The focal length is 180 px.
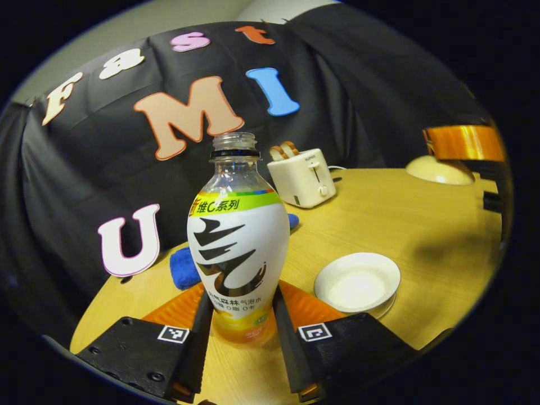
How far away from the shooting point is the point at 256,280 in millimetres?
84

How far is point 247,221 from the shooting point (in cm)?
7.7

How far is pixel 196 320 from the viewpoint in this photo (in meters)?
0.073

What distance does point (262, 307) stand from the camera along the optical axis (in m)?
0.097

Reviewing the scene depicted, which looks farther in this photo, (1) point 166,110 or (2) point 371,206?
(1) point 166,110

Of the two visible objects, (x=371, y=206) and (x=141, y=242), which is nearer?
(x=371, y=206)

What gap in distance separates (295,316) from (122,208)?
709 millimetres

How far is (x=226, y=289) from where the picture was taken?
0.269 ft

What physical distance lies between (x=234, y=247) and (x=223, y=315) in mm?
66

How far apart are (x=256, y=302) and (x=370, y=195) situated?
45.3 cm

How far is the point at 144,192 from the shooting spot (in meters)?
0.542

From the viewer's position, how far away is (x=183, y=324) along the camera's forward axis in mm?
67

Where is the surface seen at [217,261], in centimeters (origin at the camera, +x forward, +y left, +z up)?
(7.7, 2.4, -3.2)

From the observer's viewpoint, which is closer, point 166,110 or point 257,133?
point 166,110

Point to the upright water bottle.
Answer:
(238, 247)

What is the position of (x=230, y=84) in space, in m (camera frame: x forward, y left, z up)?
(0.605, 0.144, 0.578)

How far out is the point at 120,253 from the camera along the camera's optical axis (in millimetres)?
440

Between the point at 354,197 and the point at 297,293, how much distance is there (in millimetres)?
427
